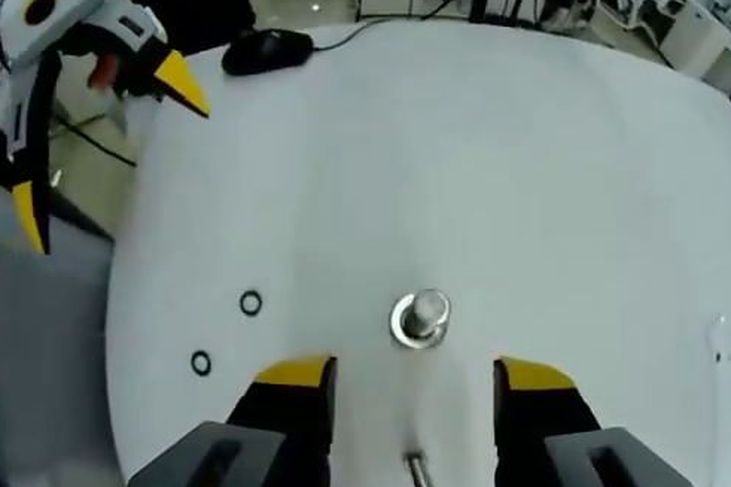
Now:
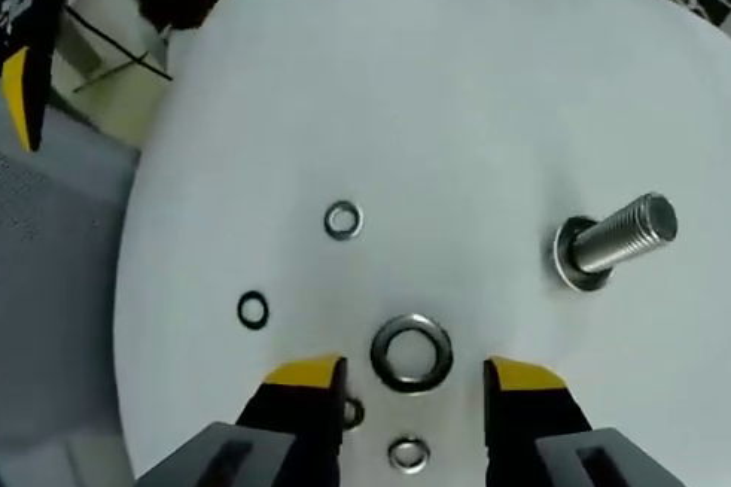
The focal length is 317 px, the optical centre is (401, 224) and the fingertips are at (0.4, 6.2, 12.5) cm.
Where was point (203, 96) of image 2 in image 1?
[157, 196]
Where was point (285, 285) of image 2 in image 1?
[221, 344]
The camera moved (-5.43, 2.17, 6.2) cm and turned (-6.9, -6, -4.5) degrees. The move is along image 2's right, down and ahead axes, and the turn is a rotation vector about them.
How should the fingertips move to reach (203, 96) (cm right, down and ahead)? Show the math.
Match in image 1: (157, 196)
Lens distortion: too large to triangulate
Depth ≈ 17.9 cm
Right of the camera ≈ -14.0 cm
Down from the camera ≈ -9.1 cm
Offset = (right, down, depth) − fingertips = (-14.0, -9.1, 17.9) − (0.4, 6.2, 12.5) = (-14.4, -15.3, 5.4) cm
Between the fingers? no
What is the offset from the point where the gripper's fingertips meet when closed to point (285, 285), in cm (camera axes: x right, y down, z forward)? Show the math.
Match in image 1: (221, 344)
Lens distortion: too large to triangulate
Depth ≈ 13.9 cm
Right of the camera ≈ -5.4 cm
Down from the camera ≈ 2.8 cm
Offset = (right, down, depth) − fingertips = (-5.4, 2.8, 13.9) − (0.4, 6.2, 12.5) = (-5.8, -3.4, 1.4) cm
Between the fingers? no
